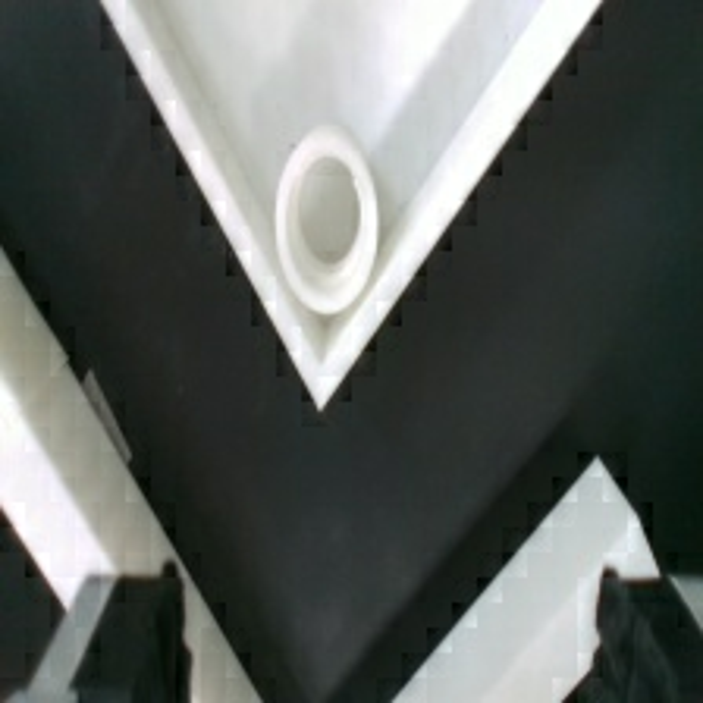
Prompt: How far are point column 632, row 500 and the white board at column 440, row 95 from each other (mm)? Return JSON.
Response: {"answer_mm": 133}

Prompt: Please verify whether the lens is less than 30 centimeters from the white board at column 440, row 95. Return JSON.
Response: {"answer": true}

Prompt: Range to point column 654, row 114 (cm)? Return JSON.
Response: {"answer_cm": 19.4}

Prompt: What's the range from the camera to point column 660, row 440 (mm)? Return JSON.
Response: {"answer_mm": 218}

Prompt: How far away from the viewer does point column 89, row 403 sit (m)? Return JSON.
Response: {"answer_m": 0.207}

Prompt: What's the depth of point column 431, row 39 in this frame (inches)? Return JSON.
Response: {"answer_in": 7.5}

